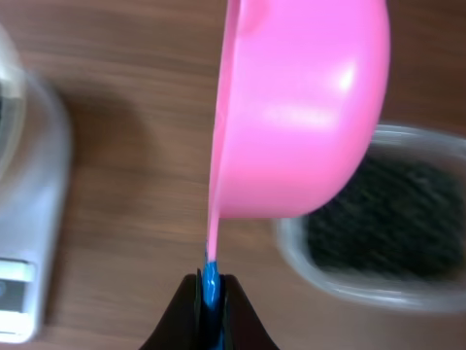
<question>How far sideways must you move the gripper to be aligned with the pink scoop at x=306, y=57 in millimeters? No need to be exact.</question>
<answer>22 to the right</answer>
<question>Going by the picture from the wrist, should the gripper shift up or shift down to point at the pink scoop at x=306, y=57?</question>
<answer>up</answer>
